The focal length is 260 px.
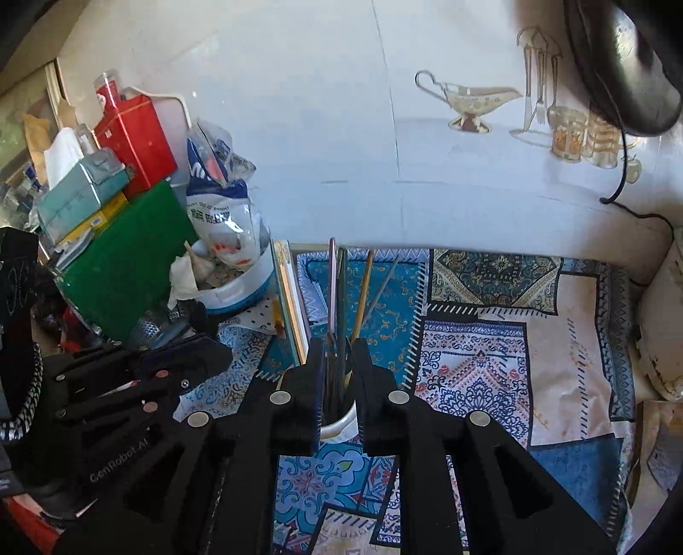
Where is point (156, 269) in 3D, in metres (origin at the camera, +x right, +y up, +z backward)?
(-0.330, 0.024, -0.409)

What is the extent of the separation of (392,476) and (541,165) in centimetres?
43.7

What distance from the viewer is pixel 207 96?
313 millimetres

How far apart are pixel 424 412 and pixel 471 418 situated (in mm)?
15

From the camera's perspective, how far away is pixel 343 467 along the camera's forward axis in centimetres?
26.1

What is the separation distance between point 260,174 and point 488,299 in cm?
43.8

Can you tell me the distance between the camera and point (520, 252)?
1.163ft

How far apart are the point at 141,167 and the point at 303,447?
1.721 ft

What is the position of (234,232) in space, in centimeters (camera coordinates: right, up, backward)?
(-14.7, 7.4, -36.8)

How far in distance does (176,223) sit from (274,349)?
0.31 meters

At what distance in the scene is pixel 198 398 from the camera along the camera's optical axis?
1.170 feet

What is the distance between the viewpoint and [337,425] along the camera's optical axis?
0.22m

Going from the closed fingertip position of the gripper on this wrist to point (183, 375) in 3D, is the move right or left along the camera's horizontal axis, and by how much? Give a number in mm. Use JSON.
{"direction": "left", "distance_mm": 79}

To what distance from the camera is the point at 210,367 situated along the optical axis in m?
0.13

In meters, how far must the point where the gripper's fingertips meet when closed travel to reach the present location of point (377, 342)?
0.26

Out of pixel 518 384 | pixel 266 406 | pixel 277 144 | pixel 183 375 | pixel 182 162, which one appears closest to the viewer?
pixel 266 406

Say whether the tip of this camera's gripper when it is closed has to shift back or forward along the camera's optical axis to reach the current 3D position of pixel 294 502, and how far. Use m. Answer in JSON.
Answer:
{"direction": "forward", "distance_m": 0.106}

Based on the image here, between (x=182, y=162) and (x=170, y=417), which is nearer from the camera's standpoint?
(x=170, y=417)

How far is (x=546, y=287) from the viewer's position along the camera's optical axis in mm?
349

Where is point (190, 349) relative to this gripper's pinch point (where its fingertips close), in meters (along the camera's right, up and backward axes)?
(-0.084, -0.002, -0.003)

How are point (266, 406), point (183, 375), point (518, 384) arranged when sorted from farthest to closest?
point (518, 384) → point (183, 375) → point (266, 406)

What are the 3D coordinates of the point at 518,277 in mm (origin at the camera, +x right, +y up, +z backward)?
(312, 8, -366)

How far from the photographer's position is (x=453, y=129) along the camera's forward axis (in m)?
0.27

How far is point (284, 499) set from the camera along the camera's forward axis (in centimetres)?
23.9

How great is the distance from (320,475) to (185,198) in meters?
0.53

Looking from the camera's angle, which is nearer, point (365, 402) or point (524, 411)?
point (365, 402)

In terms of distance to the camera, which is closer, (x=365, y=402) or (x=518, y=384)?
(x=365, y=402)
